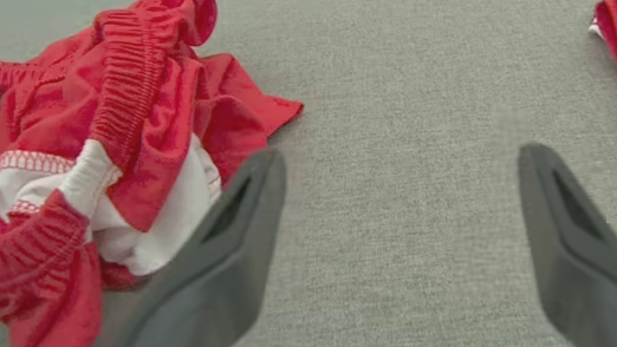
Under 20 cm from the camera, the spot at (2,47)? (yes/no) no
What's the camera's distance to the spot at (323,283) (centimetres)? about 23.6 cm
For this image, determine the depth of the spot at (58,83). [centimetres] about 25.3 cm
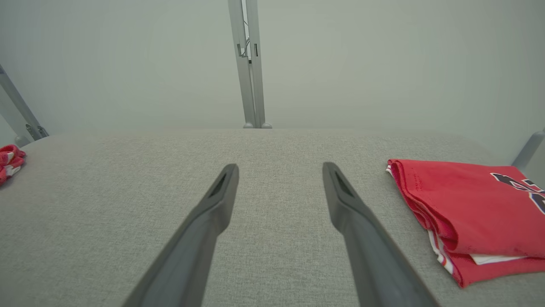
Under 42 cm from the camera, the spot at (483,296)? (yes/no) yes
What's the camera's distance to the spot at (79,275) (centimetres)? about 21.0 cm
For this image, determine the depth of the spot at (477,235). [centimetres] about 19.2 cm
